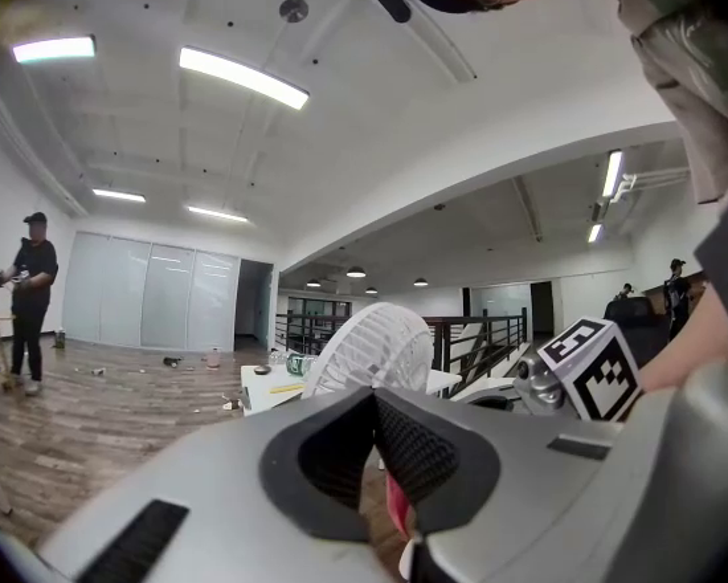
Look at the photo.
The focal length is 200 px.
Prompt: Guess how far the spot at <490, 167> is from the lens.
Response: 48.5 in.

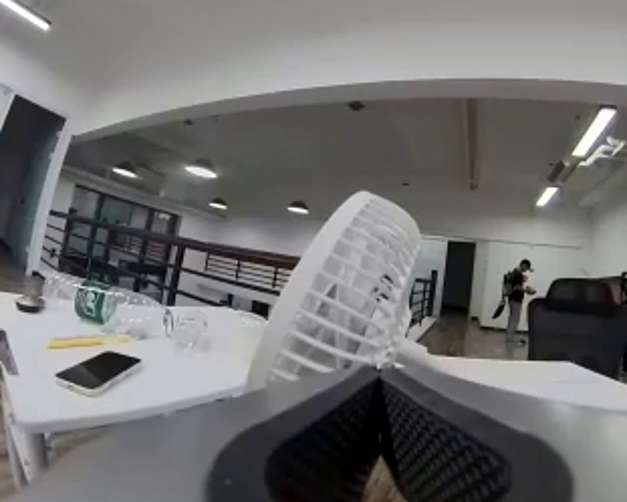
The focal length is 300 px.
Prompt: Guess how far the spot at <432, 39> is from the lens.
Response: 58.8 in.

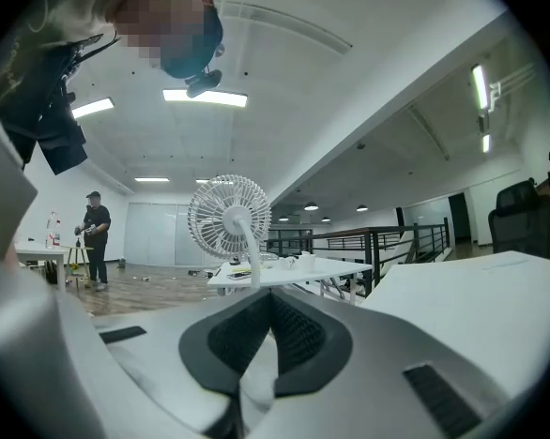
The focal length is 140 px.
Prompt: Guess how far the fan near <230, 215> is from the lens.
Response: 8.2 in.

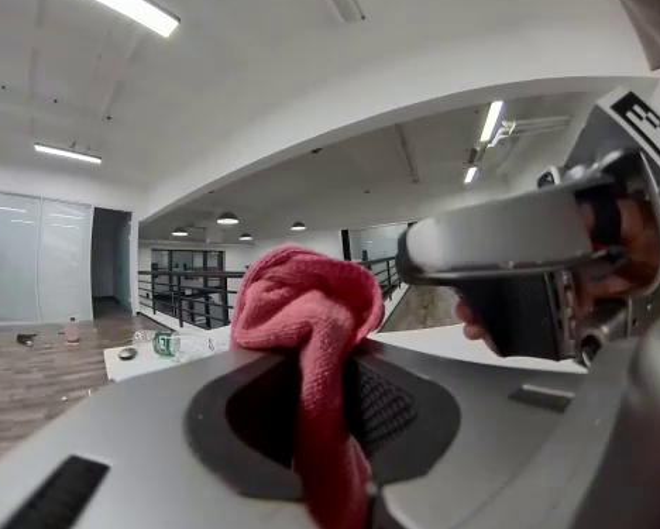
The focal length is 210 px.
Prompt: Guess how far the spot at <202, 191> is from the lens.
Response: 98.7 in.

